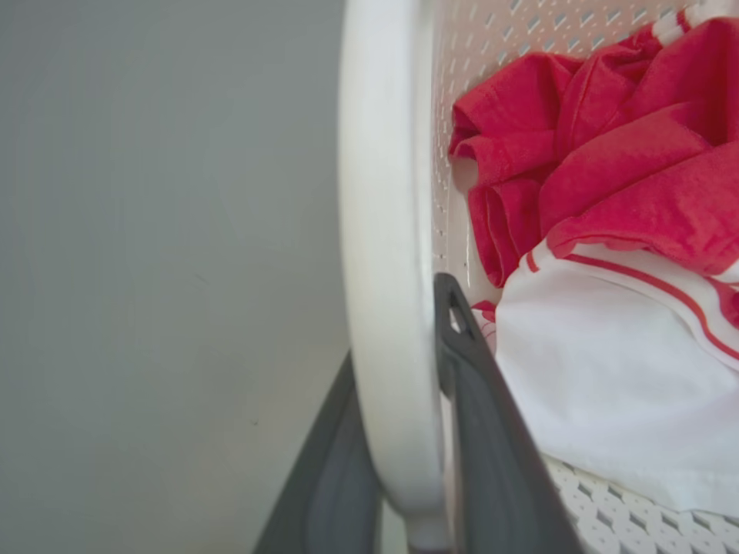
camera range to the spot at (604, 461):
0.14 m
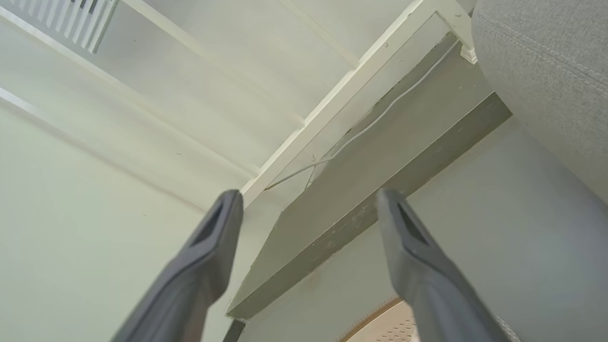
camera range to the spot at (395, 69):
0.96 m
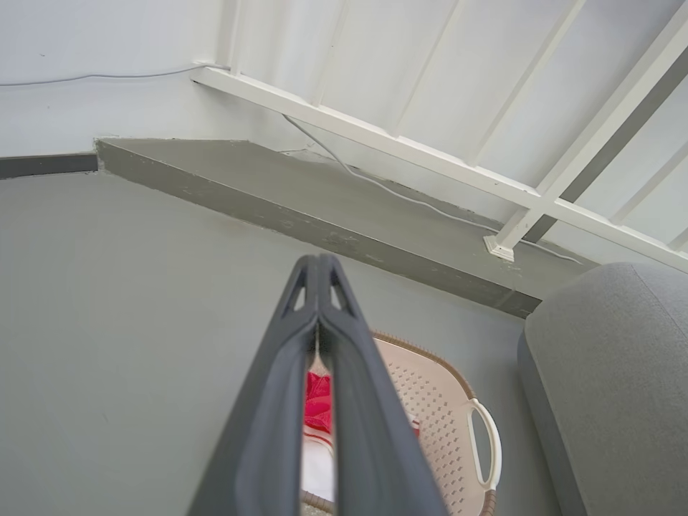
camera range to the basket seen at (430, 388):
0.55 m
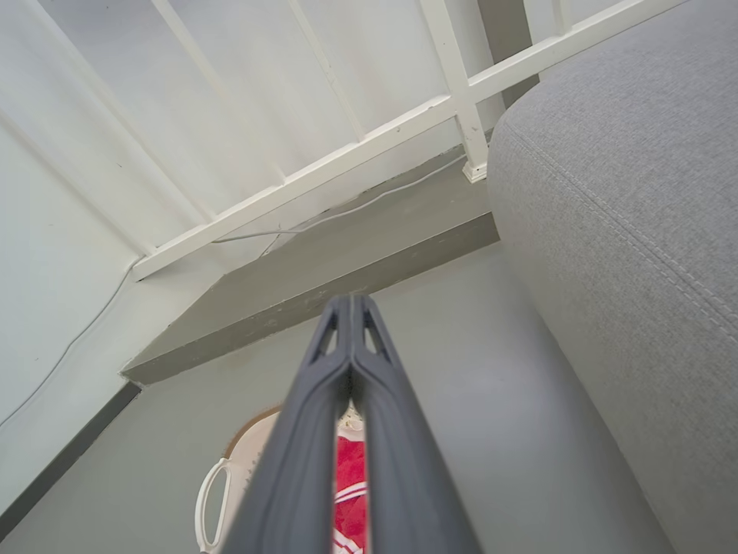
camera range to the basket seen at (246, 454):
0.51 m
